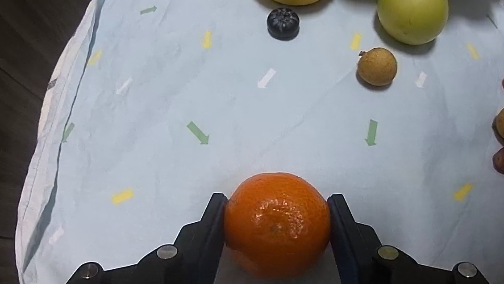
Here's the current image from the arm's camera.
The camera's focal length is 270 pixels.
<question>Please work out how wide the tangerine at pixel column 276, row 219 is.</question>
<answer>Approx. 4.1 cm</answer>
<question>What is the distance between the camera and the tangerine at pixel column 276, row 219?</question>
<answer>Approx. 9.5 cm</answer>
<question>Tell me which of the light blue cloth at pixel column 172, row 44 and the green apple at pixel column 413, row 6 is more distant from the lens.</question>
<answer>The light blue cloth</answer>
<question>What's the range from the camera to the blueberry at pixel column 284, row 24?</question>
<answer>Approx. 16.2 cm</answer>
